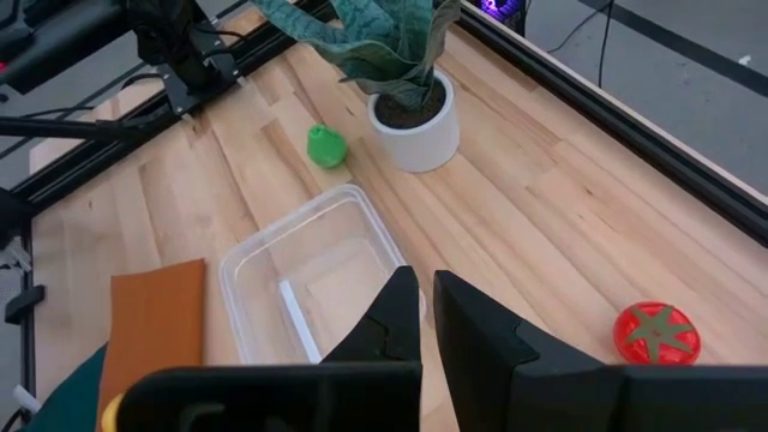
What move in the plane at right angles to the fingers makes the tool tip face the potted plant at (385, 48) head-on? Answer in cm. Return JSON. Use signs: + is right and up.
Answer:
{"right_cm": -0.8, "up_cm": 7.5}
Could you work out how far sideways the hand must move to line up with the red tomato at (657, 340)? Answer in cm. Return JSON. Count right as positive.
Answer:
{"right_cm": 19.2}
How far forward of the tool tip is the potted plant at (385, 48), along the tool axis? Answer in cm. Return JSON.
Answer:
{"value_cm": 23.7}
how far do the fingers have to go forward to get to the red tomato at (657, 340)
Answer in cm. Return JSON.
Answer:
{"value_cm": 14.0}
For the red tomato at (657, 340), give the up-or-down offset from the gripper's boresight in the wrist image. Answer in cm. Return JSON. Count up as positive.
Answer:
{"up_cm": -12.6}
